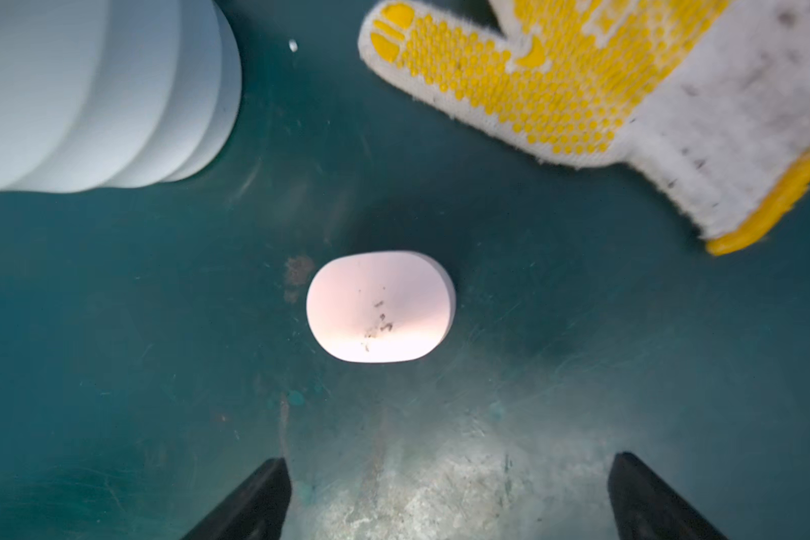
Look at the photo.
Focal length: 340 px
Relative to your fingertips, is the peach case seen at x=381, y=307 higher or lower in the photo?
Higher
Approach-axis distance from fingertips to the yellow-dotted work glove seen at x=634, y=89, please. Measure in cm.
Around 7.3 cm
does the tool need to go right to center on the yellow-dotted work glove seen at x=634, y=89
Yes
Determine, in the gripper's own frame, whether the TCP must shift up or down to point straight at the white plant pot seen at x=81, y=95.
Up
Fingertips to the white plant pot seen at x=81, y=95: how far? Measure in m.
Around 0.151 m
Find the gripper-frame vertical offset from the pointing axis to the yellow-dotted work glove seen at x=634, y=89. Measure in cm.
Up 8.8 cm
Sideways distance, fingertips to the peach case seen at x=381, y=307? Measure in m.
Left 0.021 m
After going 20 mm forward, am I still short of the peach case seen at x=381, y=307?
Yes
